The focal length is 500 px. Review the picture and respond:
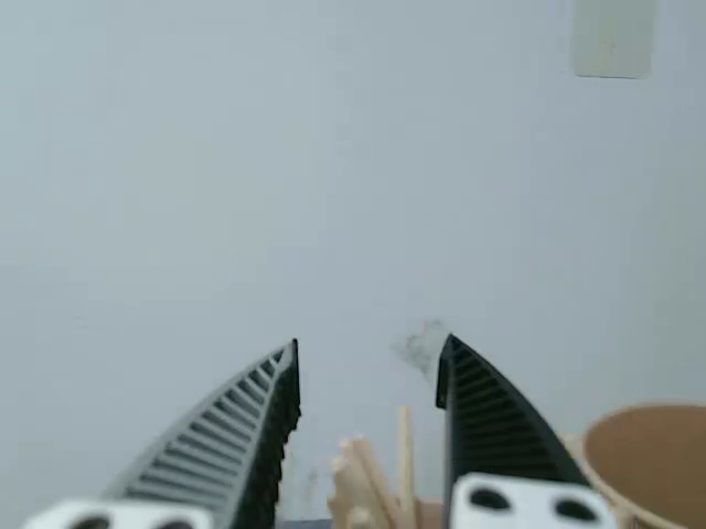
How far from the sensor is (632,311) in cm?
38.8

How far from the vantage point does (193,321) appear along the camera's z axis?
0.379 meters

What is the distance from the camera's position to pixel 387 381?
0.393 m

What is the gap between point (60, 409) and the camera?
0.388 meters

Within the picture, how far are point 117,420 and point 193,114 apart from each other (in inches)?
9.54

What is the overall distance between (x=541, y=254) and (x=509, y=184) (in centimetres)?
5.9

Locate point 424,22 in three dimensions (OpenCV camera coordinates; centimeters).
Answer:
(4.9, -16.4, 33.7)

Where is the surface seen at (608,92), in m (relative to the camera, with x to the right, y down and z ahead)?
(0.182, -0.123, 0.354)

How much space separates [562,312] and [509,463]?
1.098 ft

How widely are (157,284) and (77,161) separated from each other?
10.2 cm

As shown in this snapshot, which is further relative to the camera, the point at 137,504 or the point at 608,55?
the point at 608,55

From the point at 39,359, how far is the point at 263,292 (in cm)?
17.8

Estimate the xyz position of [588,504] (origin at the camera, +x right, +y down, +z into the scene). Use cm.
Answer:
(3.4, 3.4, 7.2)

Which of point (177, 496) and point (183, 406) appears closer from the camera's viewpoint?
point (177, 496)

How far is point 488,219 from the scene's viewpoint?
0.370 meters

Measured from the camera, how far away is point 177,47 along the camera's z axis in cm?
33.8

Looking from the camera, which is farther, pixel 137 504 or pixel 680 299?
pixel 680 299

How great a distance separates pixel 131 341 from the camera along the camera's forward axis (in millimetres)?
379

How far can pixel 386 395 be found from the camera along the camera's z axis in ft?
1.295

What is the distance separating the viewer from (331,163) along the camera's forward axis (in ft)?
1.175

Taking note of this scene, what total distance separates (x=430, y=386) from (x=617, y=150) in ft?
0.734
